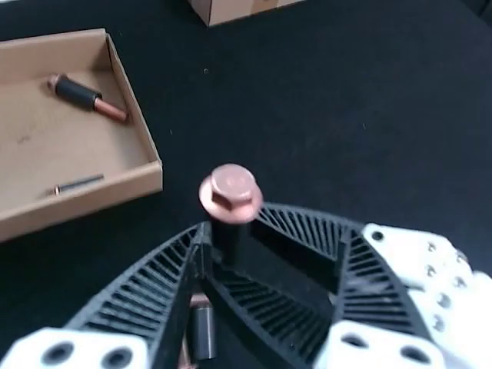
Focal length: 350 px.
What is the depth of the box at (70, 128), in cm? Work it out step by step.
Actual size ≈ 15.4 cm
Edge pixels: (57, 34), (82, 214)
Apparent size = √((82 − 57)² + (214 − 34)²) = 182 px
Depth = focal length × actual size / apparent size = 350 × 15.4 / 182 = 29.6 cm
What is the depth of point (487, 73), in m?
0.483
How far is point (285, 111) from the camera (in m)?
0.368
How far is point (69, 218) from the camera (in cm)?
26.8
